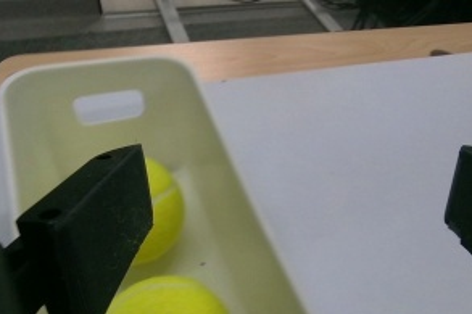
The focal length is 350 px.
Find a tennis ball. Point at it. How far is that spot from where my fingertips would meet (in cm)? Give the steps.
Where the fingertips would meet: pixel (292, 178), depth ≈ 10.8 cm
Tennis ball: pixel (165, 189), depth ≈ 20.2 cm
Forward = object depth - fingertip depth = 20.2 - 10.8 = 9.4 cm
Right of the fingertips ≈ -7.0 cm
Down from the fingertips ≈ 0.2 cm
Straight-line distance = √(forward² + right² + down²) = √(9.4² + (-7.0)² + 0.2²) = 11.7 cm
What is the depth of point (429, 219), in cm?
29.7
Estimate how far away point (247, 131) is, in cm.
32.0
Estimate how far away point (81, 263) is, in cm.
6.6
